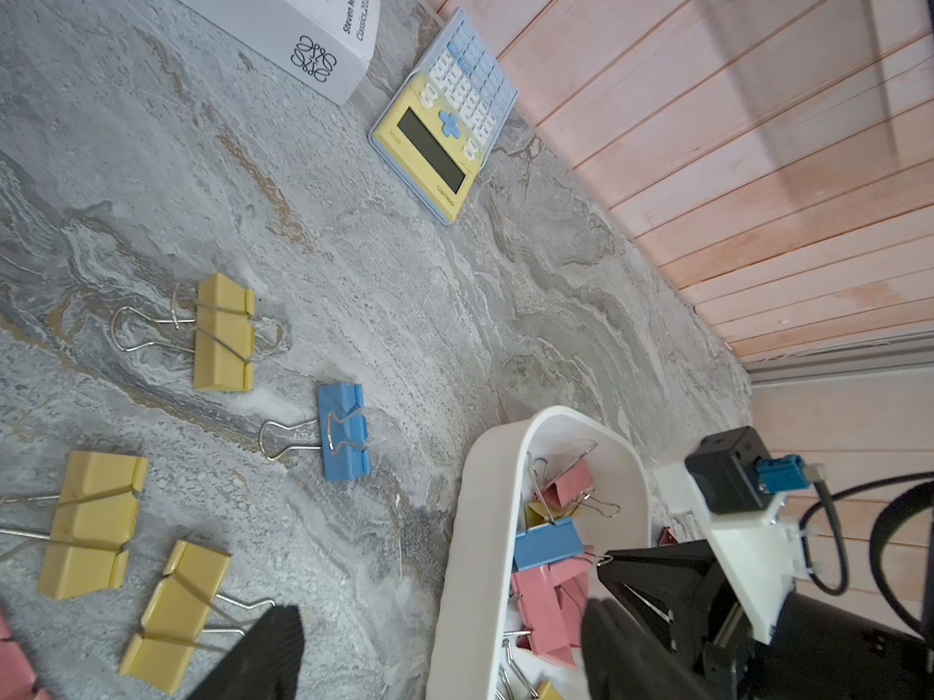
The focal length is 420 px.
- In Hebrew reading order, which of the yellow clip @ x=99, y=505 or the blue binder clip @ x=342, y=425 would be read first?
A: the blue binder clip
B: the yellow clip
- A: the blue binder clip
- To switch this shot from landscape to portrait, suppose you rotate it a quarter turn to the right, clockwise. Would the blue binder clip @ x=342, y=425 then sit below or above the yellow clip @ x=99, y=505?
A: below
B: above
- A: below
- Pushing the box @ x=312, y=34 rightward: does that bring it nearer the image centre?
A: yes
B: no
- A: yes
